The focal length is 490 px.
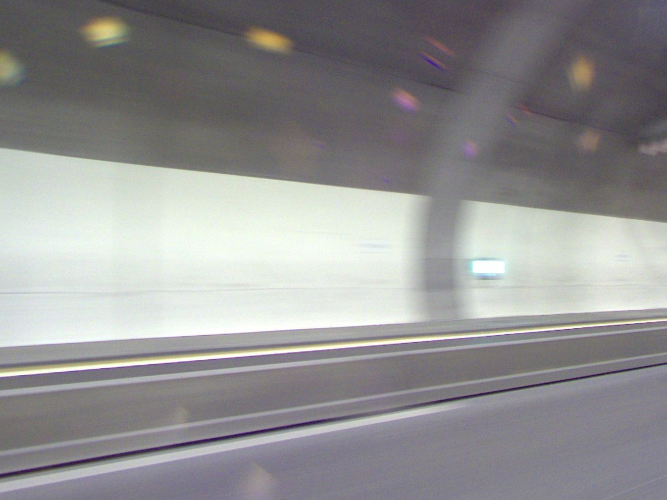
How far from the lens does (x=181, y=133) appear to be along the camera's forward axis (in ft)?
29.1

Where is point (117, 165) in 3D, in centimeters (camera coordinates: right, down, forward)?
(-368, -139, 853)

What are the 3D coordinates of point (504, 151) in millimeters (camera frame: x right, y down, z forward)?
(4301, -2384, 12149)

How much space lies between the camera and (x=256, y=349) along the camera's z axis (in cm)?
796

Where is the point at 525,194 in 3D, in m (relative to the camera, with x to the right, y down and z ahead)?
(5.28, -1.46, 13.20)

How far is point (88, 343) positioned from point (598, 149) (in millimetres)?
13316

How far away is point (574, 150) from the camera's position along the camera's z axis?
1310 cm

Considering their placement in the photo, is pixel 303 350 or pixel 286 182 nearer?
pixel 303 350

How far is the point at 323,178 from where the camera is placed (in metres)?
10.3

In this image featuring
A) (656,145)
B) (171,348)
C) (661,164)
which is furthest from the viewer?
(661,164)

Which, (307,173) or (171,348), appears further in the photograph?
(307,173)

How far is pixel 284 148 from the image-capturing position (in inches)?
383

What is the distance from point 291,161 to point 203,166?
172 centimetres

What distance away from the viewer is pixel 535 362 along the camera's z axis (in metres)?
5.98

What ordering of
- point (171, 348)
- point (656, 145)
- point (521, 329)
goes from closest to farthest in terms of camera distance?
point (171, 348) → point (521, 329) → point (656, 145)

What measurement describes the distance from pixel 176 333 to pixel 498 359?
5.82 metres

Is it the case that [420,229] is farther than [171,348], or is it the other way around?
[420,229]

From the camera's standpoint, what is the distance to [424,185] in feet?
38.1

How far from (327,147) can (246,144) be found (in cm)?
172

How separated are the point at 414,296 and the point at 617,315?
6.65m

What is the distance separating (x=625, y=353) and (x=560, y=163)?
7529 mm

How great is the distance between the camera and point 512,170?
1256 cm

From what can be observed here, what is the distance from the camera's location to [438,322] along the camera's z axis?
1133 centimetres
